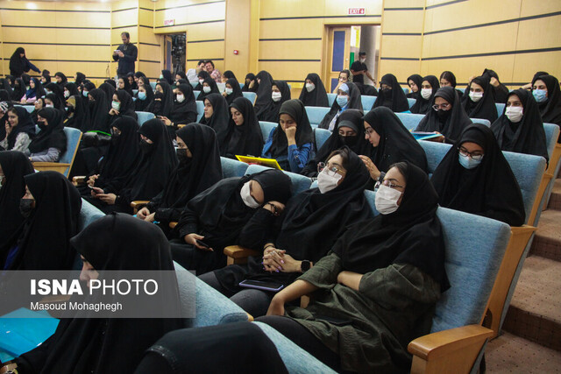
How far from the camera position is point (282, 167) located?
3.80m

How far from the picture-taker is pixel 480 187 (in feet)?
7.96

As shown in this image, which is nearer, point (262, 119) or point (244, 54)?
point (262, 119)

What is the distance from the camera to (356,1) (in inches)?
337

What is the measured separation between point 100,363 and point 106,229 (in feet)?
1.13

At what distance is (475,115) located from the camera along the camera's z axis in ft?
15.1

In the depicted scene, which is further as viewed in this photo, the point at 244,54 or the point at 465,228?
the point at 244,54

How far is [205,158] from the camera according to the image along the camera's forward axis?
3174mm

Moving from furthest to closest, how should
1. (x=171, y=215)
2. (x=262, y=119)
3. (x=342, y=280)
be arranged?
(x=262, y=119)
(x=171, y=215)
(x=342, y=280)

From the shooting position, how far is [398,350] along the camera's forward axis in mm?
1600

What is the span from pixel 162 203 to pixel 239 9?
7.49m

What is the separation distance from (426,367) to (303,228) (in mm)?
1006

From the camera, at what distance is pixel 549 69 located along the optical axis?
545 centimetres

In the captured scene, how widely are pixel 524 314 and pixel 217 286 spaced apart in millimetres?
1558

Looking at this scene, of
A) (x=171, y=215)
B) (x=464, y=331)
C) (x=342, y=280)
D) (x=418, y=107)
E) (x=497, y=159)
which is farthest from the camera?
(x=418, y=107)

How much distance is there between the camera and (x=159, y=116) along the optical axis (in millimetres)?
5871

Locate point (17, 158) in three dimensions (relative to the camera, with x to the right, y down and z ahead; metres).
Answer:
(-1.54, -0.16, 2.68)

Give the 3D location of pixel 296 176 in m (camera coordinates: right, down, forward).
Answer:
(0.09, -0.06, 2.65)

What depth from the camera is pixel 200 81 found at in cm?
849

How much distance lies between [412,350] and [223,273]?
1106 mm

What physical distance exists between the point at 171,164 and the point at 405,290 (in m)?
2.50

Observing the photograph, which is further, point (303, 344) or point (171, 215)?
point (171, 215)

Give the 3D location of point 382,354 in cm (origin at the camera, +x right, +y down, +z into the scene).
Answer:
(35, 57, 156)
